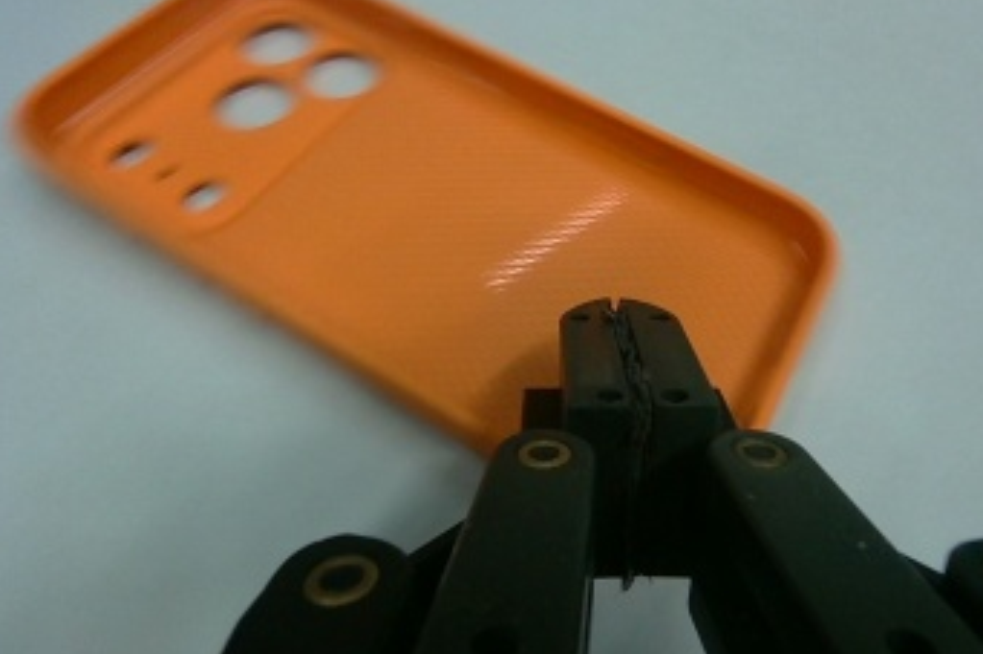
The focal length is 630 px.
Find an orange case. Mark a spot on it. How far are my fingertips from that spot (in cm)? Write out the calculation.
Where the fingertips would meet: at (609, 376), depth ≈ 11.4 cm
Orange case: at (451, 203), depth ≈ 13.1 cm
Ahead = object depth - fingertip depth = 13.1 - 11.4 = 1.7 cm
Right of the fingertips ≈ -3.2 cm
Down from the fingertips ≈ -3.5 cm
Total distance = √(ahead² + right² + down²) = √(1.7² + (-3.2)² + (-3.5)²) = 5.0 cm
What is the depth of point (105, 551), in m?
0.098
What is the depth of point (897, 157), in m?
0.147
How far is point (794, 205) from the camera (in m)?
0.132
